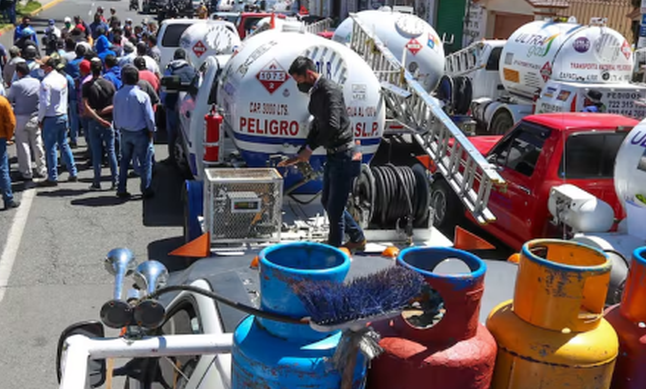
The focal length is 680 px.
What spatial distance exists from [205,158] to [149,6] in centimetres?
4257

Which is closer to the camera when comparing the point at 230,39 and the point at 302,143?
the point at 302,143

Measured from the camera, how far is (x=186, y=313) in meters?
4.25

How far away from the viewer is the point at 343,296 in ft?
7.89

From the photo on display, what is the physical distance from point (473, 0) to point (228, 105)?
69.0 ft

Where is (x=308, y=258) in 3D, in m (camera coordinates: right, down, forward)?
(-0.06, 0.27, 2.85)

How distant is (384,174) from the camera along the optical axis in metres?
7.30

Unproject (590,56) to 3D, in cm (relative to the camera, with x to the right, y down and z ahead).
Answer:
(488, -250, 1248)

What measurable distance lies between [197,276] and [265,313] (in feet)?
8.90

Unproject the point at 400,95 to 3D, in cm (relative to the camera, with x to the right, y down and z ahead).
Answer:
(118, -150, 1039)

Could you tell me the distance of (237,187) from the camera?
6603 mm

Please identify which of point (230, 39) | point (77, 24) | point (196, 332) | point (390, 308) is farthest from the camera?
point (77, 24)

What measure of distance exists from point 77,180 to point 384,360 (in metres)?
9.99

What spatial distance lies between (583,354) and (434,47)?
1351 cm

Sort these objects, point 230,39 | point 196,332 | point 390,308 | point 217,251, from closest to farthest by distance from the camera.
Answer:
1. point 390,308
2. point 196,332
3. point 217,251
4. point 230,39

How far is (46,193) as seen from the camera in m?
10.6

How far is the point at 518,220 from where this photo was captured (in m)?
7.58

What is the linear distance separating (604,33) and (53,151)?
9.79 m

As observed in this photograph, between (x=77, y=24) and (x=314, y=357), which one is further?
(x=77, y=24)

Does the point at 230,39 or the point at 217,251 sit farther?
the point at 230,39

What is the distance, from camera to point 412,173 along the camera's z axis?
24.2ft

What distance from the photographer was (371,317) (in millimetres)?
2350

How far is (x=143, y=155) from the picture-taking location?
1016cm
